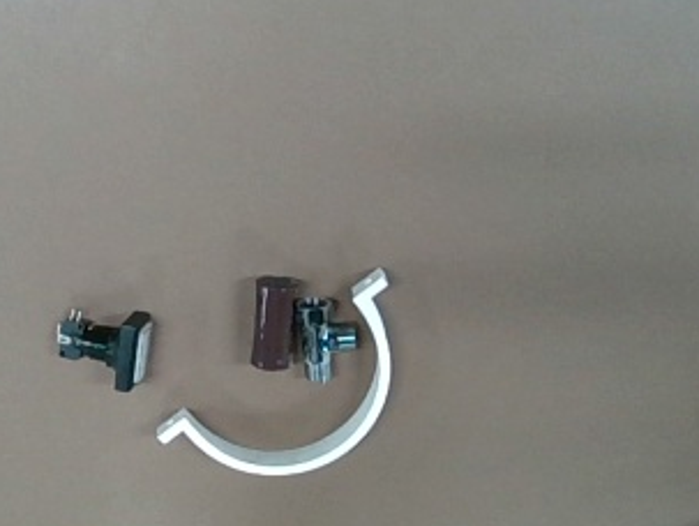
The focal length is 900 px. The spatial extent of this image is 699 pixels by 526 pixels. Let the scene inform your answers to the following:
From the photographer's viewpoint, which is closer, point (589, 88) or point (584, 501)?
point (589, 88)

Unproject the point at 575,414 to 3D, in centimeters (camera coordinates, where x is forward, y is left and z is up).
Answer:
(68.0, -16.1, -10.9)

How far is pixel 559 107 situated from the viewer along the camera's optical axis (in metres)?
0.620

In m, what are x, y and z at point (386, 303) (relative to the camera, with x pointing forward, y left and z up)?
(0.644, -0.024, -0.028)

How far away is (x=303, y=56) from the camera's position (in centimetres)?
59.4

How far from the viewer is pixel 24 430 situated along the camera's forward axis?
2.110ft

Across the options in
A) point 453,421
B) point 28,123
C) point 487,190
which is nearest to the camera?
point 28,123

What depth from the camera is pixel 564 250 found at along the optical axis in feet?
2.120

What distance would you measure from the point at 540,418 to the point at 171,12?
390 millimetres

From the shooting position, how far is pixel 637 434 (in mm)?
689

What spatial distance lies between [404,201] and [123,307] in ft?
0.695

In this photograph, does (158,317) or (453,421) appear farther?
(453,421)

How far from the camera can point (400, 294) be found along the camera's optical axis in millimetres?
643

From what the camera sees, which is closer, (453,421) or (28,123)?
(28,123)

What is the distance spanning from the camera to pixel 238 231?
24.42 inches

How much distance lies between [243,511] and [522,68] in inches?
14.84

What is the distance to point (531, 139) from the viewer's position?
2.046ft

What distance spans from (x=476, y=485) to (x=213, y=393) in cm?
20.8

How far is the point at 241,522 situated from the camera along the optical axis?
0.679 meters

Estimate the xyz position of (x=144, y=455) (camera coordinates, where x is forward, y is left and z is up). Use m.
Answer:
(0.658, 0.154, -0.144)

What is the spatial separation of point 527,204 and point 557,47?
10.6cm

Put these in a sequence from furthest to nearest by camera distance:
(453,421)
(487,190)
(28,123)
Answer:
(453,421)
(487,190)
(28,123)

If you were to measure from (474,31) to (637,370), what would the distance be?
0.886ft
